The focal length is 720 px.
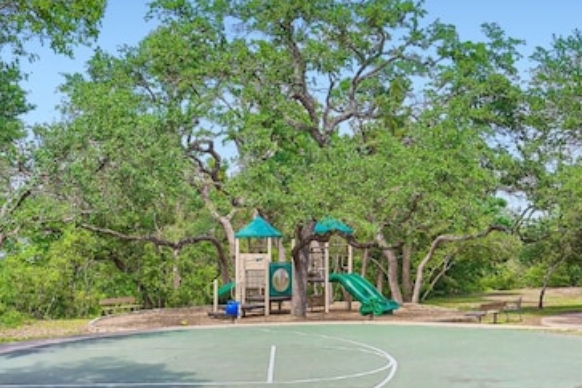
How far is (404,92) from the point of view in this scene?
29.8 m

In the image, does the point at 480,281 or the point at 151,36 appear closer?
the point at 151,36

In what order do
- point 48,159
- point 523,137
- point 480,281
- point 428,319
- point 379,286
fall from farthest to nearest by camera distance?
point 480,281
point 379,286
point 523,137
point 428,319
point 48,159

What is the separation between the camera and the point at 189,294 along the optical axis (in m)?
35.3

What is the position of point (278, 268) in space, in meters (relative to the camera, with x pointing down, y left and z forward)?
(2.77, 0.46, 26.85)

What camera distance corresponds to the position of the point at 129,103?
934 inches

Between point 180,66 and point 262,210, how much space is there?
592cm

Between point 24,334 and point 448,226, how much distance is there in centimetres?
1431

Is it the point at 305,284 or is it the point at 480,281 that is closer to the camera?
the point at 305,284

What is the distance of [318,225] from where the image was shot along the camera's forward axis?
25.7 metres

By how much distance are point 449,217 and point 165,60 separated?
1161 cm

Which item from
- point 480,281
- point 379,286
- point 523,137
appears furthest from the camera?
point 480,281

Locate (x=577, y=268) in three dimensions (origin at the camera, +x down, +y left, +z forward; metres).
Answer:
(4.93, -19.13, 46.29)

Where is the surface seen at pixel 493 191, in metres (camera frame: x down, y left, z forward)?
(-0.11, -7.86, 27.56)

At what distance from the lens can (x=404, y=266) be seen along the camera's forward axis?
1436 inches

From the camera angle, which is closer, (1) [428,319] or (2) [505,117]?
(1) [428,319]

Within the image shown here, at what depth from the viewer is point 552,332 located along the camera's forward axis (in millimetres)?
18875

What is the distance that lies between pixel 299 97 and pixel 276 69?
150 centimetres

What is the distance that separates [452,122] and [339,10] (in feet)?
18.5

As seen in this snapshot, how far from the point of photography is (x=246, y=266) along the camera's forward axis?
26.3 metres

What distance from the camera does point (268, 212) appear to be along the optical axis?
2798 cm

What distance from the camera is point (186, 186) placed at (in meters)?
25.8

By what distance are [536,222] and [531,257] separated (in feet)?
16.6
